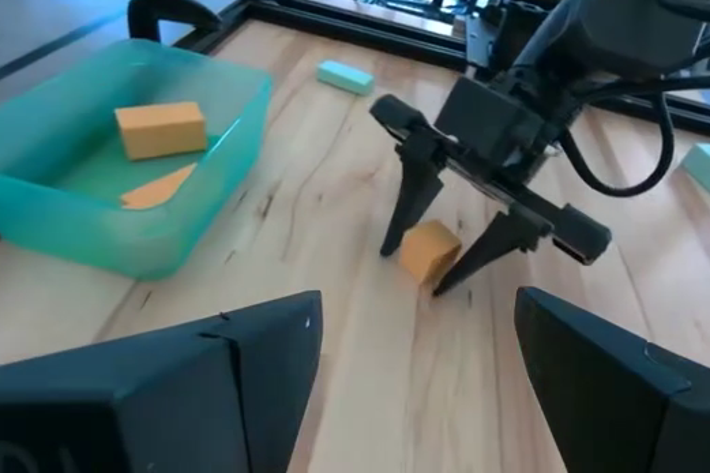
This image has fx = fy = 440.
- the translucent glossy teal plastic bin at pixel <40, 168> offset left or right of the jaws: left by 24 cm
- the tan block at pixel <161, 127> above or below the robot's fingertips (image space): above
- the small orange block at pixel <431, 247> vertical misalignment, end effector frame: down by 6 cm
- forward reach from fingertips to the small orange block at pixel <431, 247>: 18 cm
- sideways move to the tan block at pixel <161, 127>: left by 18 cm
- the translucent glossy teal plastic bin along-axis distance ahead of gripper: 19 cm
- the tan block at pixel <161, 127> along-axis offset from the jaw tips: 25 cm
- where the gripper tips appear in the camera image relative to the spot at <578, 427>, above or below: above
